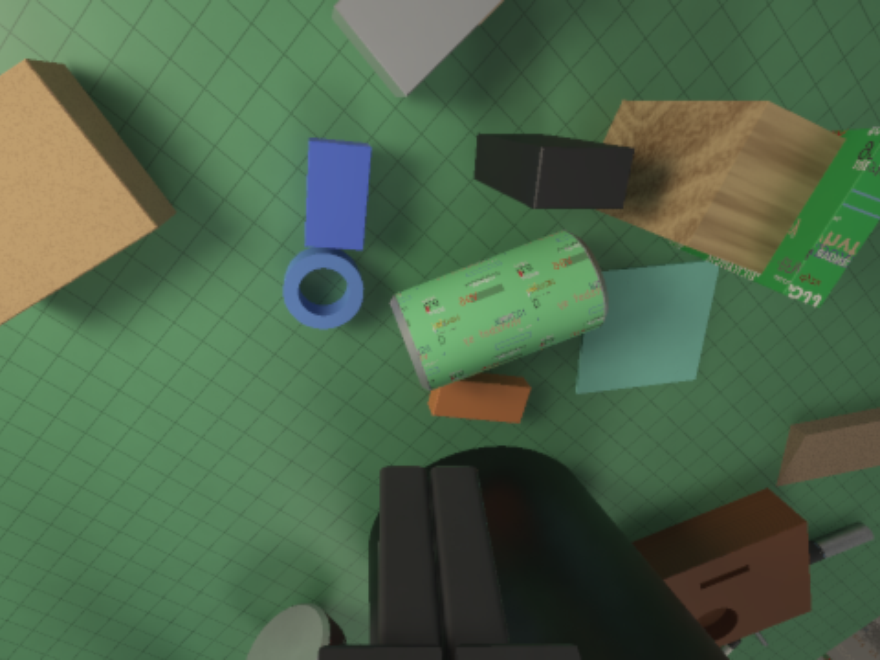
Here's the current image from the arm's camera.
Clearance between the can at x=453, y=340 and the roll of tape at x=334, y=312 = 0.7 inches
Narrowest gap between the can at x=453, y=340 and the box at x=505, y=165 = 1.1 inches
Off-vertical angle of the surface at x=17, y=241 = 90 deg
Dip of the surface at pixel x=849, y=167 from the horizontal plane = 74 deg
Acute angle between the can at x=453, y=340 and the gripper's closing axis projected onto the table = 20 deg
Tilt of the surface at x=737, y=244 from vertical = 90 deg
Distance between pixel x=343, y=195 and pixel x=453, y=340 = 4.1 inches
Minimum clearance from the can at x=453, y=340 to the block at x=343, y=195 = 1.4 inches
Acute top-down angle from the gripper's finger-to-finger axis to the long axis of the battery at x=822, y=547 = 23 deg
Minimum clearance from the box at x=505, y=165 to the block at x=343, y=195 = 2.7 inches
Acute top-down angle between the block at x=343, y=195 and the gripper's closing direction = 85 deg
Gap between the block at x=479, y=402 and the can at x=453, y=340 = 0.5 inches
